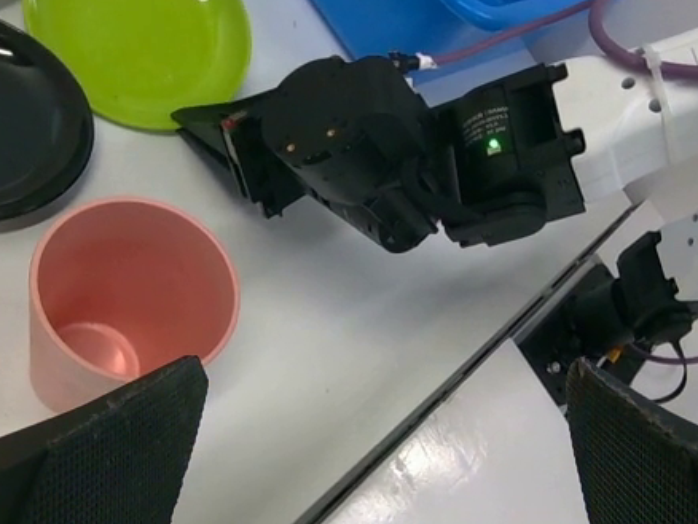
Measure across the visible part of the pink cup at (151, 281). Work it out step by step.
Real size ≈ 8.8 cm
Edge pixels: (30, 323), (226, 256)
Size in pixels = √((226 − 30)² + (323 − 256)²) = 207 px
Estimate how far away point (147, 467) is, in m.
0.116
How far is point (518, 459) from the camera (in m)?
0.524
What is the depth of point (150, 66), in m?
0.460
